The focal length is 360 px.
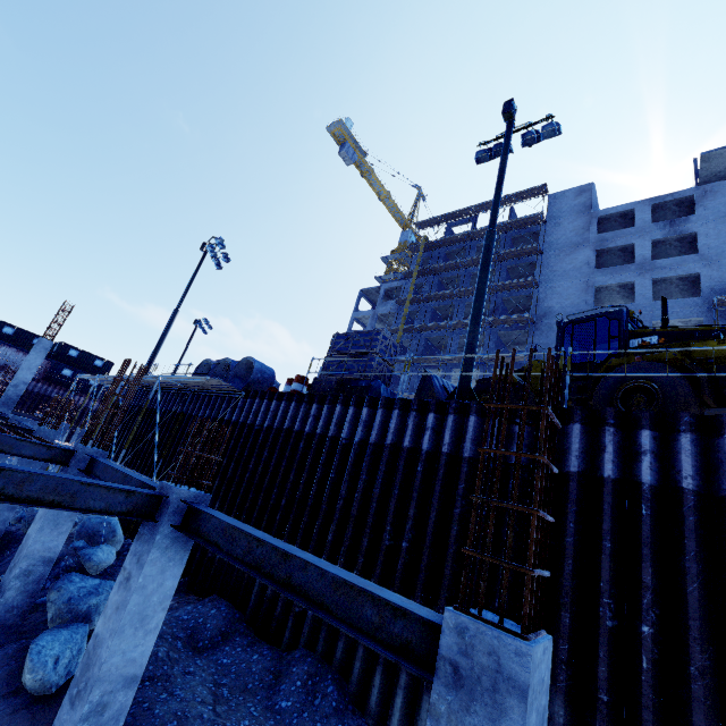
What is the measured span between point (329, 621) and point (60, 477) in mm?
3776

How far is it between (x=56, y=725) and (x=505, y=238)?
44320 millimetres

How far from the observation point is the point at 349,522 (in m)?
8.62

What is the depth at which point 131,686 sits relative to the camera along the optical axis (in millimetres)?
4953

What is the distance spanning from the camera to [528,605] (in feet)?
8.11

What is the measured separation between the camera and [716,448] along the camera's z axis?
554cm

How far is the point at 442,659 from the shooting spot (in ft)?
8.39

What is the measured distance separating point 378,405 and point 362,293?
143ft

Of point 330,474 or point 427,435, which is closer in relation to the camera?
point 427,435

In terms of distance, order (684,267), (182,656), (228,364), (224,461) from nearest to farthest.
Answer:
(182,656) < (224,461) < (228,364) < (684,267)

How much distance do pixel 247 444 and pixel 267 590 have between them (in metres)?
4.62

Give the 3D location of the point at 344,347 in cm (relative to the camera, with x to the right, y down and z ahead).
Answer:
(-67, -55, 1295)

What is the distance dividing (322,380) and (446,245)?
37.4 m

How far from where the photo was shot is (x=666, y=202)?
3180 centimetres

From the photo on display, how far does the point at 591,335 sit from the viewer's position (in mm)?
11781

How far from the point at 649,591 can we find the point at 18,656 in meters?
11.2

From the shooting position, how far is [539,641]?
2.47 m

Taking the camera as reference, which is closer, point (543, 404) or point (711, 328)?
point (543, 404)

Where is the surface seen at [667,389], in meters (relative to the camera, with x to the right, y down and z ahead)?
(6.54, 0.57, 7.79)

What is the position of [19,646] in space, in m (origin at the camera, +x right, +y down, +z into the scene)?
(-6.84, 5.64, 7.24)

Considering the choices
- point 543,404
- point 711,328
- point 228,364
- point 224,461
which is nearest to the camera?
point 543,404

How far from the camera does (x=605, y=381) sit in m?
8.90

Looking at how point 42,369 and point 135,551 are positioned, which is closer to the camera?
point 135,551
